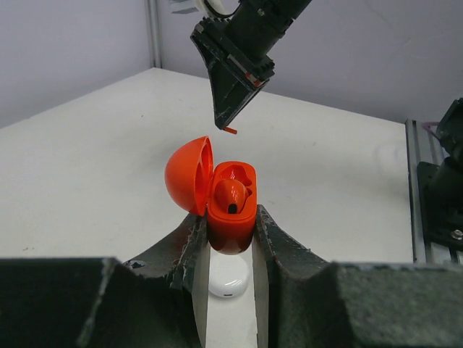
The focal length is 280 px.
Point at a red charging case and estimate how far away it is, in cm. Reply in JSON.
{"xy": [224, 192], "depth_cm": 11.4}
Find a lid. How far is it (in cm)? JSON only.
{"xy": [189, 172], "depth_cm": 11.1}
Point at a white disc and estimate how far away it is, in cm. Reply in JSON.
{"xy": [228, 272], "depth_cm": 29.1}
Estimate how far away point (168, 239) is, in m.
0.096
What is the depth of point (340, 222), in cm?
38.2
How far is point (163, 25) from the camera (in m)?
0.813
